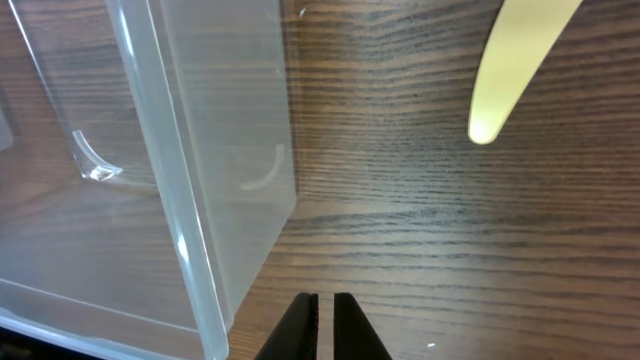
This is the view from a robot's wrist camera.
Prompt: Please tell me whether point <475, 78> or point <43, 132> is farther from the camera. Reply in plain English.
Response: As for point <475, 78> and point <43, 132>, the farther away is point <43, 132>.

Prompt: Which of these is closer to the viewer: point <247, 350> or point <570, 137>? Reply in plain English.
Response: Of point <247, 350> and point <570, 137>, the shallower in depth is point <570, 137>.

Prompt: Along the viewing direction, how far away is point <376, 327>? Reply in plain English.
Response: The z-distance from the camera to point <376, 327> is 224 millimeters.

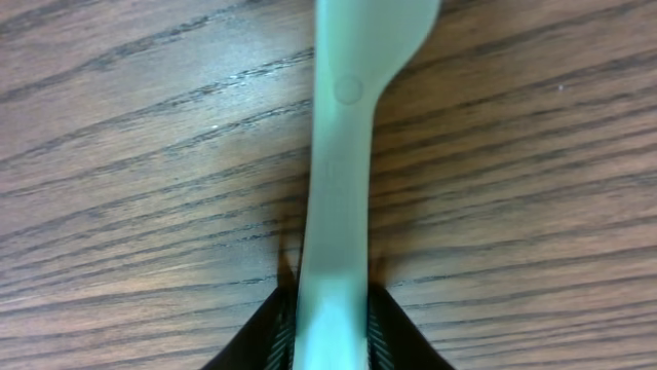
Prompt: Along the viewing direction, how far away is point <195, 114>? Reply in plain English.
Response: The z-distance from the camera to point <195, 114> is 73 millimeters.

